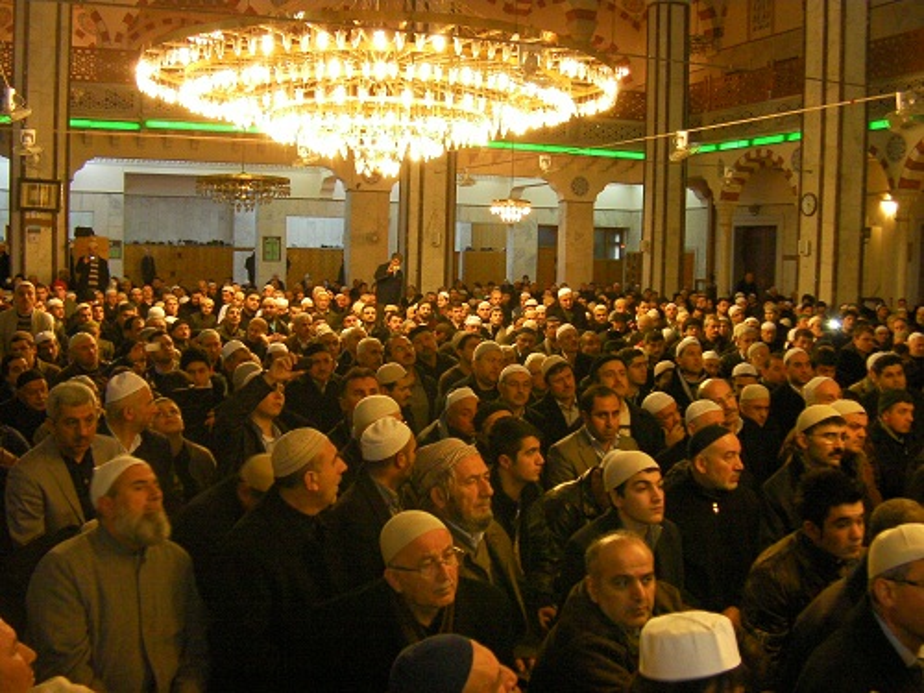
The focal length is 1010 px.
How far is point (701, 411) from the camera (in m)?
4.747
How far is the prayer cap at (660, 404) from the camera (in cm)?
505.0
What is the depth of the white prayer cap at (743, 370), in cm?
630.0
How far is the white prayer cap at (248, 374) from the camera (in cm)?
600.0
